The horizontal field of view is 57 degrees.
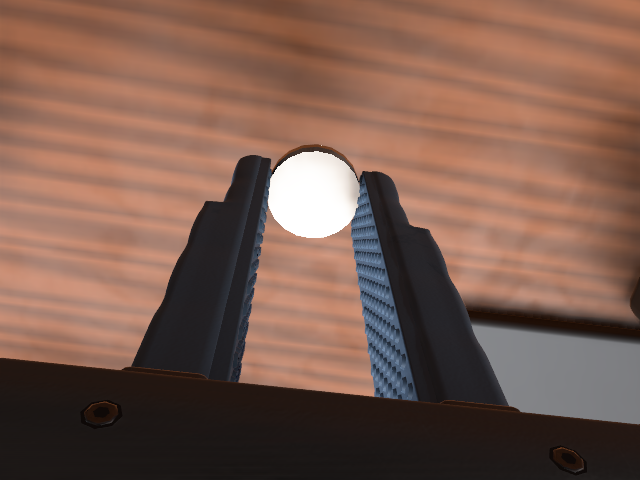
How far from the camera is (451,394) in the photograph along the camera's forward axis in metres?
0.099

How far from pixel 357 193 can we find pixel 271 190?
2.9cm

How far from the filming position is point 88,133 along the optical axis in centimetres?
25.2

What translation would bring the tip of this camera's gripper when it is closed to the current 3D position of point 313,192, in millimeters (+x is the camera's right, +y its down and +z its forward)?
(0, 0, -9)

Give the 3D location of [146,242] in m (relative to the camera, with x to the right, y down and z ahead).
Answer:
(-0.082, 0.001, 0.275)

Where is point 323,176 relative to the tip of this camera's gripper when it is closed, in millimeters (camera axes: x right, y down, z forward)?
(4, -6, -11)

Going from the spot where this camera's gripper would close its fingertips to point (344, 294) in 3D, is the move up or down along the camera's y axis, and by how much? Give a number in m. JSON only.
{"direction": "down", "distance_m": 0.043}

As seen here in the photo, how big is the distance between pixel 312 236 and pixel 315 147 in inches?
1.24

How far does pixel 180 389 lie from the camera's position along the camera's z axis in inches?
2.98

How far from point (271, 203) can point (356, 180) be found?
0.030 meters

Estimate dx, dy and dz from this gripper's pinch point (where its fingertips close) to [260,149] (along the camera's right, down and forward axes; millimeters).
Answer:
(-23, -24, 49)

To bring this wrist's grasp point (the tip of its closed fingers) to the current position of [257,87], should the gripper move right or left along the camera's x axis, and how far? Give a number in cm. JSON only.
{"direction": "left", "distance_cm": 2.4}

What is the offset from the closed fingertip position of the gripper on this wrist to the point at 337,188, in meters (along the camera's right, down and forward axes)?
(0.009, -0.002, -0.009)

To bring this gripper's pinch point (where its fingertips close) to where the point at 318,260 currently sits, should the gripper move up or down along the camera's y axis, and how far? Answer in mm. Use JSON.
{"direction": "down", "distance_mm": 26}

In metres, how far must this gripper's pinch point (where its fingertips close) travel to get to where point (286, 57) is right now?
0.068

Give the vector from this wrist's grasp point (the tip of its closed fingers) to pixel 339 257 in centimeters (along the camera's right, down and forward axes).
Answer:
(1.2, 2.4, 7.2)

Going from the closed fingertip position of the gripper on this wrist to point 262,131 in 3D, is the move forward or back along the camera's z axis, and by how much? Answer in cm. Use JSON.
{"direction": "forward", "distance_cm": 4.5}

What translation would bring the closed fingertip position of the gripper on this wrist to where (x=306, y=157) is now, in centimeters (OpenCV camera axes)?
(-0.2, -1.2, -1.4)

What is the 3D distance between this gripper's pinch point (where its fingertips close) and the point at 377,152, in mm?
62

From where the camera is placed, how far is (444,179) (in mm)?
264
